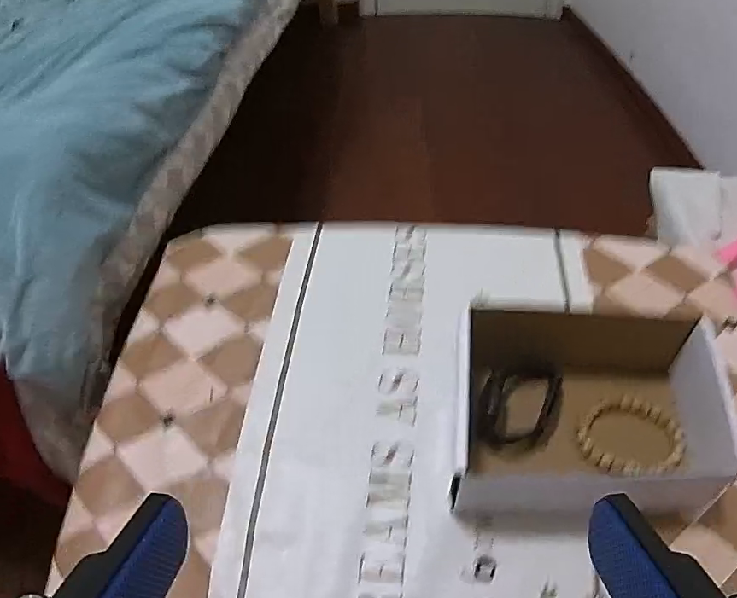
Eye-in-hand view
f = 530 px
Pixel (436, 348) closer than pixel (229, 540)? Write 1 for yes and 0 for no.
0
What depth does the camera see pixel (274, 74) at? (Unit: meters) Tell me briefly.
Pixel (274, 74) sits about 1.81m away.
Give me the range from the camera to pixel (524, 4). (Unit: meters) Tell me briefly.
The camera is 2.13m from pixel (524, 4).
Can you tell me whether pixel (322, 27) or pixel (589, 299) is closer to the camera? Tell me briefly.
Should be pixel (589, 299).
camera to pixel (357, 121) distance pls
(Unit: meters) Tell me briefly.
1.51m from the camera.
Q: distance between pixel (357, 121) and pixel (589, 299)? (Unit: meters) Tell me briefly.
That's roughly 1.23m.
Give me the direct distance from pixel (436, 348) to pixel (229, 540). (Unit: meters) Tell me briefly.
About 0.21m.
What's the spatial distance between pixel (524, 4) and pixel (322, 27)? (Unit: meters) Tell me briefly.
I'd say 0.95m.
